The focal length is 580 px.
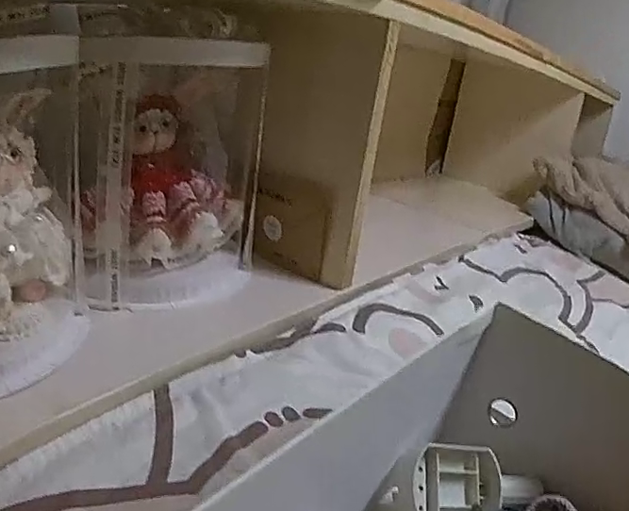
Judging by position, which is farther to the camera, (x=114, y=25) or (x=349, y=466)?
(x=114, y=25)

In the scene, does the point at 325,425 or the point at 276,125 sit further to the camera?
the point at 276,125

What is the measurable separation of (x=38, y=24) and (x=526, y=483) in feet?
1.460

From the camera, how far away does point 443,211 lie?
88.6cm

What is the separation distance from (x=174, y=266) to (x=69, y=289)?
0.098 metres

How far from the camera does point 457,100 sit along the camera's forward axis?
1.139 metres

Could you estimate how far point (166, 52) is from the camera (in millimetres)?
390

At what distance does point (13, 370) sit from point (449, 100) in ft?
3.262

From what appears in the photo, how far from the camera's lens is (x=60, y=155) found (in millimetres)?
382

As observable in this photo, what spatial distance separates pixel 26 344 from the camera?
1.153 ft

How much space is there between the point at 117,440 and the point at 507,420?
9.68 inches

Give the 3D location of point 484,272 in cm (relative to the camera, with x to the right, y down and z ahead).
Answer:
(20.5, 1.7, 68.6)

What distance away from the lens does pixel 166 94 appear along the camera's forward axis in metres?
0.489

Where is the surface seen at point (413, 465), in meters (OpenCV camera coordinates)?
(0.052, 0.109, 0.287)

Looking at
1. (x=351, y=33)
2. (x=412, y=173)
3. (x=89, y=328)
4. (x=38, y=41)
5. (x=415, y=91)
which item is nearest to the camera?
(x=38, y=41)

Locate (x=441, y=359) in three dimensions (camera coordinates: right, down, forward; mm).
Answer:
(65, 53, 289)

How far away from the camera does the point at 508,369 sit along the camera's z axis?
1.111ft

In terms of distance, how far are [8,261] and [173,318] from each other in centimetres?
15.0

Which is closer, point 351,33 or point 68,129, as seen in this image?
point 68,129

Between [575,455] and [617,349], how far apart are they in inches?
14.28

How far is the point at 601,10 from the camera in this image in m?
1.218

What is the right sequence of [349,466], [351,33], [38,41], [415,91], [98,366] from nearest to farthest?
[349,466] < [38,41] < [98,366] < [351,33] < [415,91]

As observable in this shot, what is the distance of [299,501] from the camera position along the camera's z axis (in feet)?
0.673
